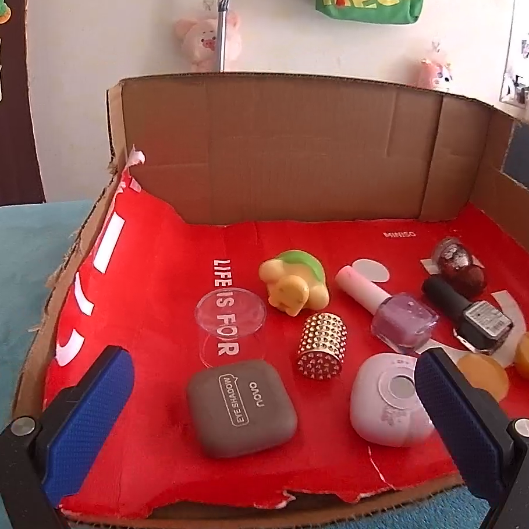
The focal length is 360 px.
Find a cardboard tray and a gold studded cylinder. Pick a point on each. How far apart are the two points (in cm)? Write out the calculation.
Cardboard tray: pixel (234, 147), depth ≈ 29.0 cm
Gold studded cylinder: pixel (322, 347), depth ≈ 18.1 cm
Difference in the image plane ≈ 14.7 cm
Depth difference = 29.0 − 18.1 = 10.9 cm
Total distance = √(difference in the image plane² + depth difference²) = √(14.7² + 10.9²) = 18.3 cm
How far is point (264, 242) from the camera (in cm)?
29.9
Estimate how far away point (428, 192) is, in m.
0.338
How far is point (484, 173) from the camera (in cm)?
32.5
